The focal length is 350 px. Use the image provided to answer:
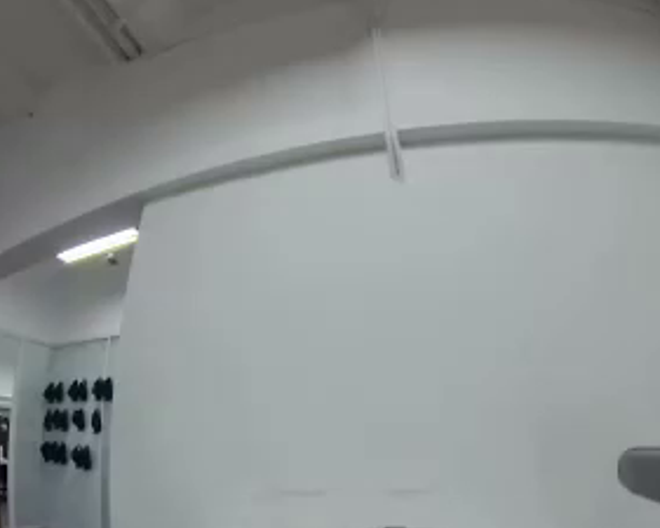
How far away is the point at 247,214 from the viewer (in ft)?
4.118

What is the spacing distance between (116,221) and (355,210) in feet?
3.755

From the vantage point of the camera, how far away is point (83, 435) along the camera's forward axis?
3.020 metres

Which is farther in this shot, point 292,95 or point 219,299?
point 292,95

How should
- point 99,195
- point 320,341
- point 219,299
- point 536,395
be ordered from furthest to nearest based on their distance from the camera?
point 99,195 > point 219,299 > point 320,341 > point 536,395

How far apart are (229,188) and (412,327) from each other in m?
0.860

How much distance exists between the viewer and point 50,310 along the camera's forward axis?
372.1 centimetres

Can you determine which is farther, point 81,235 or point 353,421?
point 81,235

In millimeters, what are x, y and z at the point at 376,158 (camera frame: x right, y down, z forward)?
(153, -361, 1220)

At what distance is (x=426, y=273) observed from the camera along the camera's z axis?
0.973m

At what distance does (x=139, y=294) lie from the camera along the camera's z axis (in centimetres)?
124.2

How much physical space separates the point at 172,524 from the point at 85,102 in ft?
8.325

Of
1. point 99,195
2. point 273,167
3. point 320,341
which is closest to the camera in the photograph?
point 320,341

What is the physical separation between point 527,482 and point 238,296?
96.9 cm

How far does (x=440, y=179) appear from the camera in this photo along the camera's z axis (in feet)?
3.658

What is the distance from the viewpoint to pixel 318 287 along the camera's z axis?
3.418 feet

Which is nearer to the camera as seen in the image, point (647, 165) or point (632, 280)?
point (632, 280)

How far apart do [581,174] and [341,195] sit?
2.542 feet

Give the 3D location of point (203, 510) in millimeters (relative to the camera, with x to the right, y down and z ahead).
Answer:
(-380, 668, 814)

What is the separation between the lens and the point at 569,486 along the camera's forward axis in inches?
23.87

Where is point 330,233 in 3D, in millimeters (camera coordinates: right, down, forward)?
(0, -95, 1123)

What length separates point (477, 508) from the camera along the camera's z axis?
25.40 inches

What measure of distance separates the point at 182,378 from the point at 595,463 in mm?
1187
